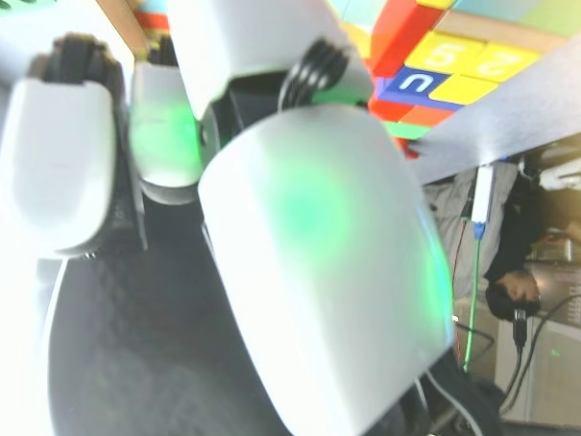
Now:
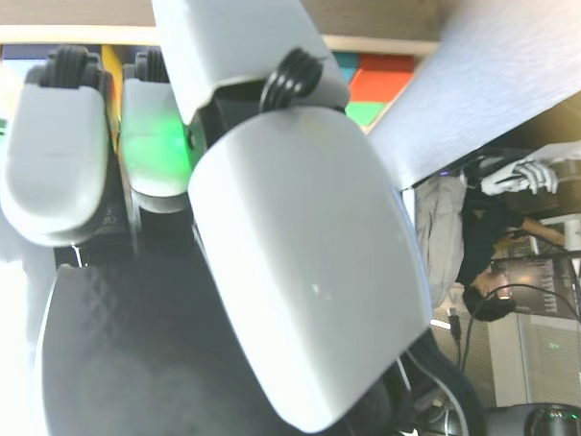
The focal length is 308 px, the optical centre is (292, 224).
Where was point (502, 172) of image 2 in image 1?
[570, 166]
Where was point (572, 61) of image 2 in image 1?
out of view
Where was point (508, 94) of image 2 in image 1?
out of view
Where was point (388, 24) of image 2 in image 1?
out of view
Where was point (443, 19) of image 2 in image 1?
out of view
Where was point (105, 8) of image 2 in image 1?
out of view
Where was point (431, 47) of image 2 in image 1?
out of view
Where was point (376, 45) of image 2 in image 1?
out of view
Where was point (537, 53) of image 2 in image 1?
out of view
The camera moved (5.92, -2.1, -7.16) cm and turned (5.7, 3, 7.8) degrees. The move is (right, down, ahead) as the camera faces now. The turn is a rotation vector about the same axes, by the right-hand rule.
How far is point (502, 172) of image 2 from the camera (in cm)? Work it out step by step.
Match in image 1: (570, 166)
Lens distortion: too large to triangulate
Depth ≈ 106.8 cm
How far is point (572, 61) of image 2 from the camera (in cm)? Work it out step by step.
Match in image 1: out of view, so can't triangulate
Depth ≈ 21.6 cm
